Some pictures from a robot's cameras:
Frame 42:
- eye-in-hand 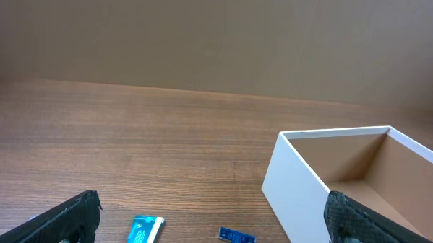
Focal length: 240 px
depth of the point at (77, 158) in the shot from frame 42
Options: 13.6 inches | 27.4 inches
13.6 inches

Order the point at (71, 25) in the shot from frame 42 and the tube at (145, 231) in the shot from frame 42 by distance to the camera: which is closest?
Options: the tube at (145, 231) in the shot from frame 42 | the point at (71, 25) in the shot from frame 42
the tube at (145, 231) in the shot from frame 42

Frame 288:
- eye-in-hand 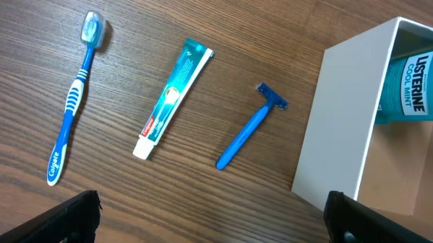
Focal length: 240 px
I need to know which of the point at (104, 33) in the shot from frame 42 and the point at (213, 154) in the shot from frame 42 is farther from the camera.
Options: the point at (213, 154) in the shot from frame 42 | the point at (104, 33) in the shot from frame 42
the point at (104, 33) in the shot from frame 42

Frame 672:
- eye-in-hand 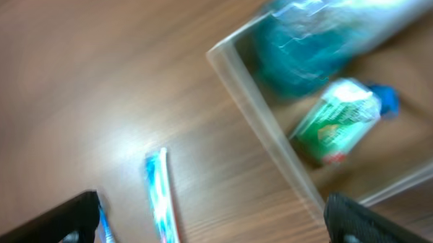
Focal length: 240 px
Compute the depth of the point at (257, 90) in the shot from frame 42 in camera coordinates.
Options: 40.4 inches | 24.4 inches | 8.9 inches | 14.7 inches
24.4 inches

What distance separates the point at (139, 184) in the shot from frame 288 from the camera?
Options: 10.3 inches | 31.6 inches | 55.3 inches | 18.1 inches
10.3 inches

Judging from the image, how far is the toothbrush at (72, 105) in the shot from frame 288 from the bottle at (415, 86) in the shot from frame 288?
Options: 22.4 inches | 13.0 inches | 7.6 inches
13.0 inches

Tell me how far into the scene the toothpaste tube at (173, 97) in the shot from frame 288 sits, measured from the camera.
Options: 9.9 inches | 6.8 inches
9.9 inches

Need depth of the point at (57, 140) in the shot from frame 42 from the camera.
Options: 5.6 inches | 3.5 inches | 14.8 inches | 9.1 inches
14.8 inches

